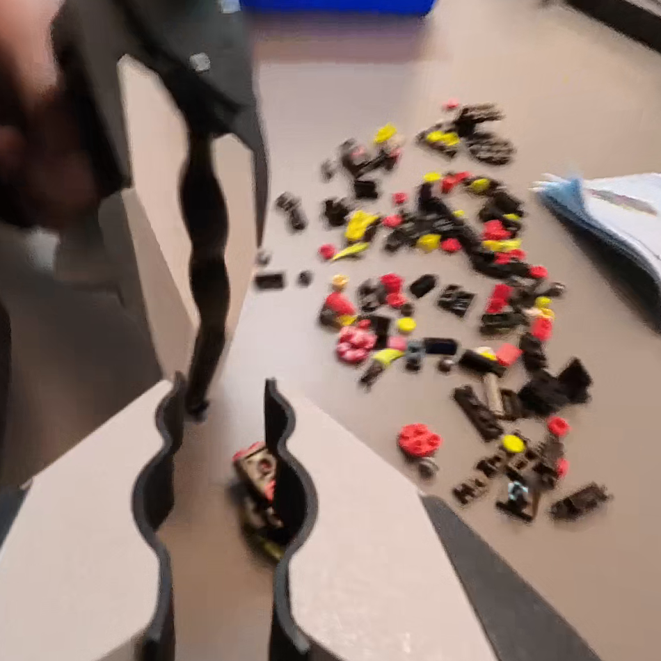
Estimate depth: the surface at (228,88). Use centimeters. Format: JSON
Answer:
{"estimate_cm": 21.4}
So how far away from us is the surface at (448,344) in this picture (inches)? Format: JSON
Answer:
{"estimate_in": 11.5}
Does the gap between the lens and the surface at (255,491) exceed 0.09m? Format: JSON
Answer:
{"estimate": true}
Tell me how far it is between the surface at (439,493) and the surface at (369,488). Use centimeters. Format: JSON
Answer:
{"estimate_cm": 15.6}
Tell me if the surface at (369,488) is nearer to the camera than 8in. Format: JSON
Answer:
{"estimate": true}
